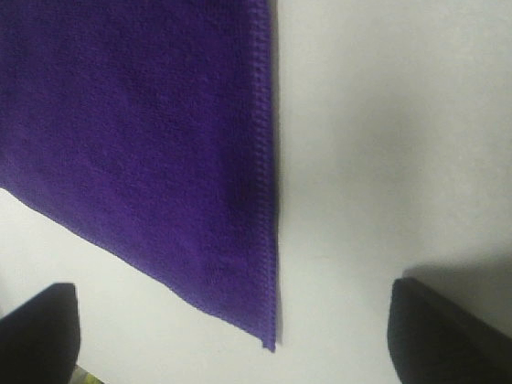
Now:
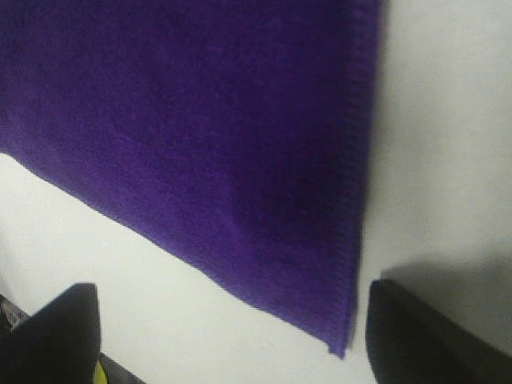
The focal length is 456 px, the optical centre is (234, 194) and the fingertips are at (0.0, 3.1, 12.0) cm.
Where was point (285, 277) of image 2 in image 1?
[226, 284]
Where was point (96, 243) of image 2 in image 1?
[81, 270]
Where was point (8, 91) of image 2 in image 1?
[3, 132]
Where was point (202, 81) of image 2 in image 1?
[155, 123]
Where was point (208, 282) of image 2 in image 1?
[171, 294]
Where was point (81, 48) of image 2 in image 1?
[63, 95]
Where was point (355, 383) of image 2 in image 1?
[286, 374]
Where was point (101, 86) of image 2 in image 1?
[78, 127]
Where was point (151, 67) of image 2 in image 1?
[116, 111]
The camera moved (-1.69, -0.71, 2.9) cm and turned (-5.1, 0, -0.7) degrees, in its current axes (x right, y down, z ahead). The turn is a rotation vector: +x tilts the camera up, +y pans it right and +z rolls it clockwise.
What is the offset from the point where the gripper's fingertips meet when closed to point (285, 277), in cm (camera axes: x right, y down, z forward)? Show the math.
Match in image 1: (226, 284)
Lens distortion: small
With the camera's turn undone = (226, 284) rotated by (5.1, 0, 0.7) degrees = (225, 242)
Parallax in x = 225 − 285 = -60 px
Pixels from centre = 225 − 234 = -9 px
Depth = (focal length × move right − pixels from centre × move ahead) ÷ parallax = (456 × (-1.69) − (-9) × 2.9) ÷ (-60) = (-770.64 − (-26.1)) ÷ (-60) = -744.54 ÷ (-60) = 12.4 cm
Right of the camera = (x − centre x) × depth ÷ focal length = (285 − 234) × 12.4 ÷ 456 = 1.4 cm
Down from the camera = (y − centre y) × depth ÷ focal length = (277 − 194) × 12.4 ÷ 456 = 2.3 cm
Offset = (right, down, depth) − fingertips = (1.4, 2.3, 12.4) − (0.0, 3.1, 12.0) = (1.4, -0.8, 0.4) cm
If I closed now, would that point be between the fingertips? maybe
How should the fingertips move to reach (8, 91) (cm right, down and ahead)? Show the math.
Match in image 1: (3, 132)
Lens distortion: small
With the camera's turn undone = (3, 132) rotated by (5.1, 0, 0.7) degrees = (0, 87)
Parallax in x = 0 − 8 = -8 px, too small to triangulate
Depth by eye ≈ 17.1 cm
Right of the camera = (x − centre x) × depth ÷ focal length = (8 − 234) × 17.1 ÷ 456 = -8.5 cm
Down from the camera = (y − centre y) × depth ÷ focal length = (91 − 194) × 17.1 ÷ 456 = -3.9 cm
Offset = (right, down, depth) − fingertips = (-8.5, -3.9, 17.1) − (0.0, 3.1, 12.0) = (-8.5, -7.0, 5.1) cm
If I closed now, would that point be between the fingertips? no
